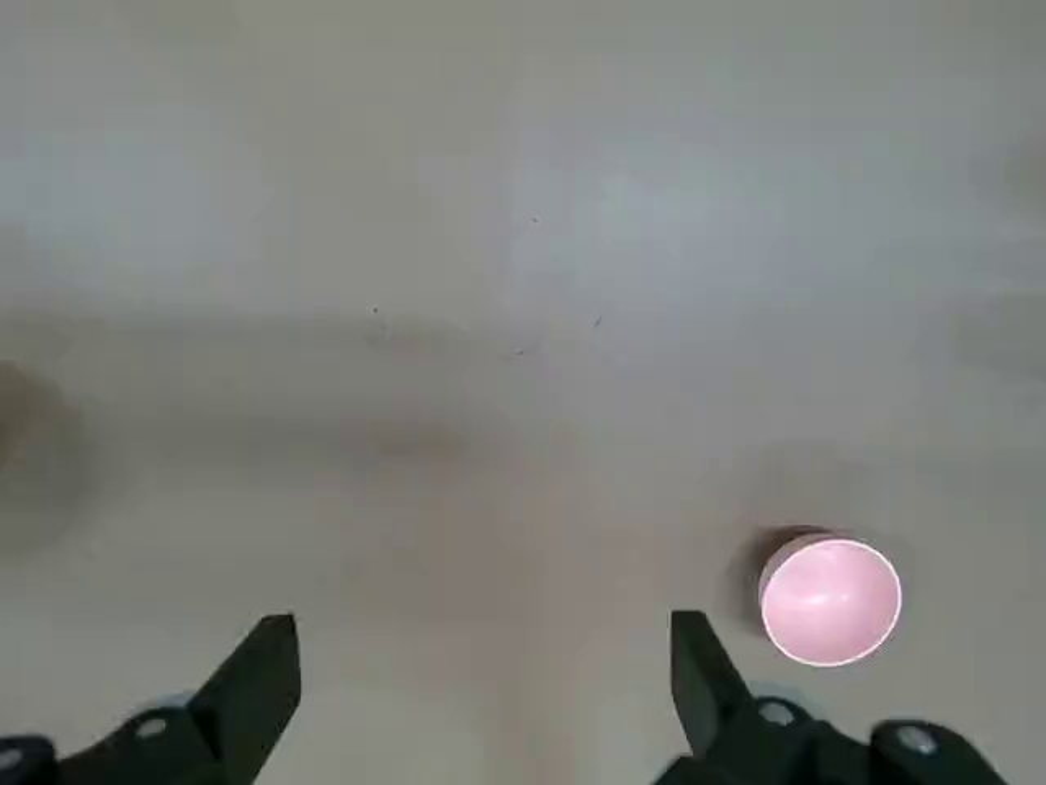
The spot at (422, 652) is 0.0 cm above the tabletop.
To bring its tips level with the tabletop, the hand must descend 40.8 cm.
